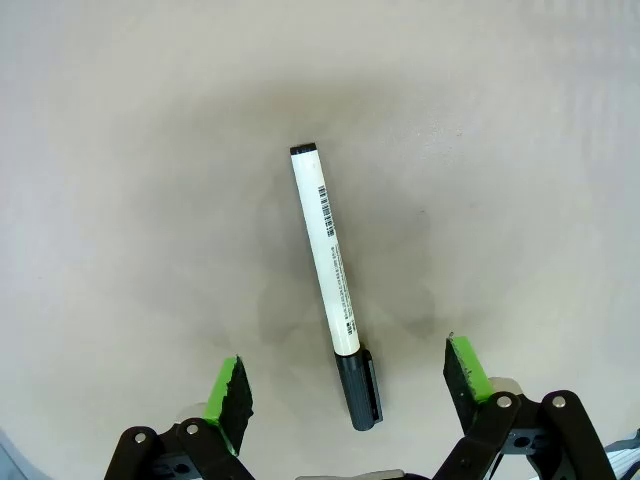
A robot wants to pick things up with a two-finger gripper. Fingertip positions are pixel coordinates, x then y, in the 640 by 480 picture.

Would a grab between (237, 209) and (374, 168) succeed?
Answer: No

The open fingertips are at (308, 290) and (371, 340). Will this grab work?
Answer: No

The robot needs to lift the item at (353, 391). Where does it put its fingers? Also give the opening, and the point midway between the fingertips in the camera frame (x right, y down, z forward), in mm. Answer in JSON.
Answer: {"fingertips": [[301, 316], [378, 303]], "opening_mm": 33, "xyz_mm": [9, 29, 151]}

